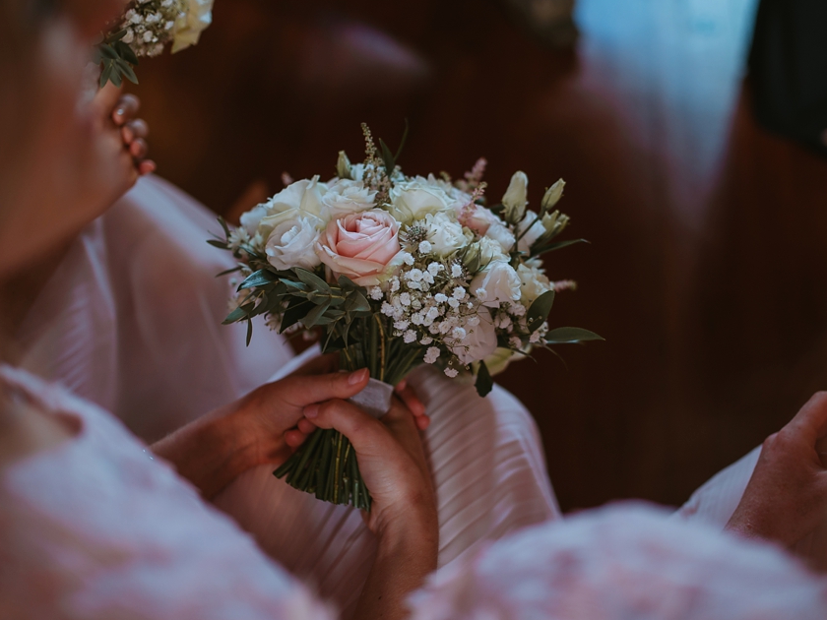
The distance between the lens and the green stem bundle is 560 mm.
